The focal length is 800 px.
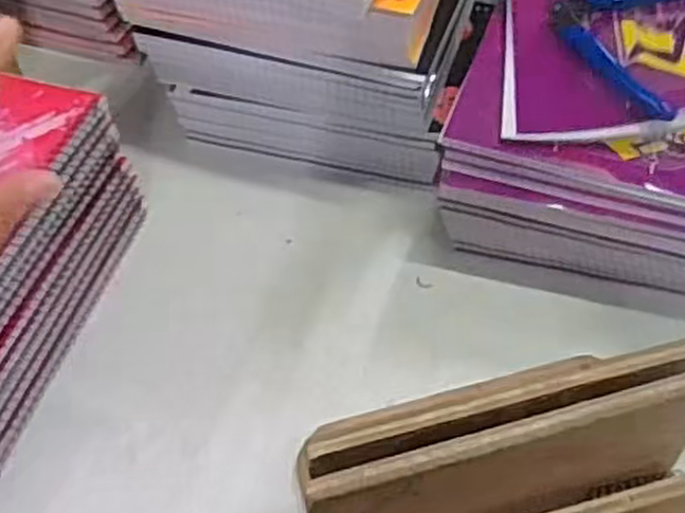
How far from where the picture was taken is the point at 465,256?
54.1 centimetres

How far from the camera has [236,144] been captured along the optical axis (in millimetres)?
601

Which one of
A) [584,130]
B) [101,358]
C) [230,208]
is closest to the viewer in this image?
[584,130]

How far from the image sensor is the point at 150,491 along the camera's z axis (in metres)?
0.46

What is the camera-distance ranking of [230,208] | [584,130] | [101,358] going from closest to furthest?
[584,130]
[101,358]
[230,208]

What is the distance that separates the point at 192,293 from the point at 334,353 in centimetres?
10.3

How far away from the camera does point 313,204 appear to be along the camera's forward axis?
0.58 metres

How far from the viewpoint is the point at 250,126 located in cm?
58.1

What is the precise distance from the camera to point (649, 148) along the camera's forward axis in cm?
45.8

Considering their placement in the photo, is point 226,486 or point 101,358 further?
point 101,358

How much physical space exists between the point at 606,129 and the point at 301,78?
19.9 cm

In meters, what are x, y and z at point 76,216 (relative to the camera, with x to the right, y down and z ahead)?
(-0.155, -0.025, 0.492)

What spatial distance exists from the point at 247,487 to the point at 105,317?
14.6 centimetres

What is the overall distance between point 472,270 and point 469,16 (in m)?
0.21

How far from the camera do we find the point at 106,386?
49.9 centimetres

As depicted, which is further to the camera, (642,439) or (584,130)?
(584,130)

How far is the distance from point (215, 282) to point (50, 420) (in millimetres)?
126

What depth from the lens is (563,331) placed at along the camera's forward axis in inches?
20.08

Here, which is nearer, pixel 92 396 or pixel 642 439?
pixel 642 439

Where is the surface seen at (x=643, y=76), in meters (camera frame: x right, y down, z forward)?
(0.176, -0.105, 0.447)

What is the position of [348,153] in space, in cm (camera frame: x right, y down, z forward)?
(0.6, -7.4, 56.7)

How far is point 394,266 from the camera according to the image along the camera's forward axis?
54.5 cm

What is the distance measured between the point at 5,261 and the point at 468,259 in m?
0.28
